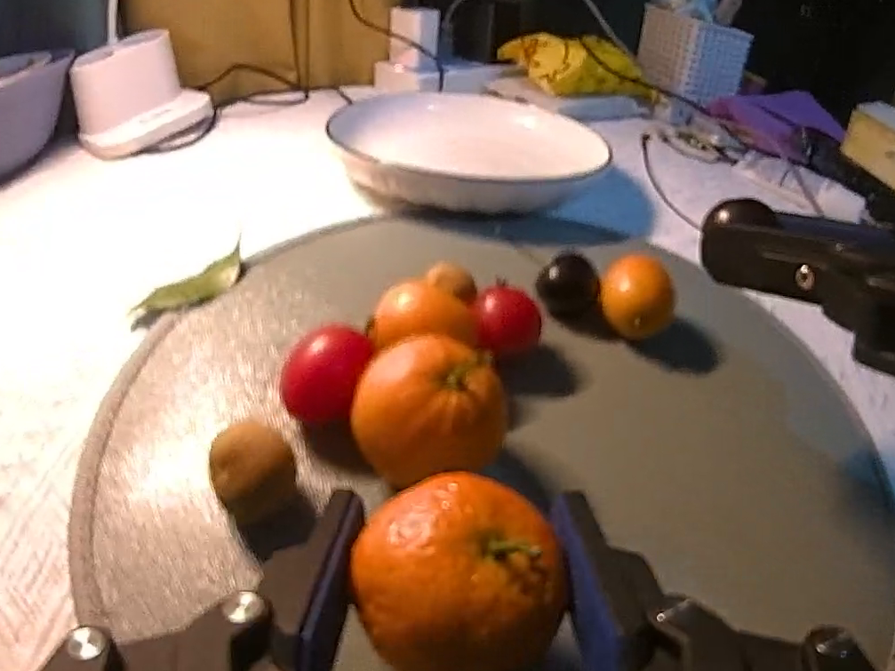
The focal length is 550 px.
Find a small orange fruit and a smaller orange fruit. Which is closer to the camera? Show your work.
Small orange fruit: pixel (638, 294), depth ≈ 20.5 cm
Smaller orange fruit: pixel (421, 313), depth ≈ 17.7 cm
Comparison: 17.7 < 20.5
Answer: smaller orange fruit
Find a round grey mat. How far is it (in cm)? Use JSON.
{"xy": [724, 472], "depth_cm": 17.6}
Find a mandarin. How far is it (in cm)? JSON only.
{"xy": [458, 580], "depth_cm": 8.9}
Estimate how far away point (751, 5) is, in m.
0.794
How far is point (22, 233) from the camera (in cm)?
24.2
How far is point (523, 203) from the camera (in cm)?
26.9
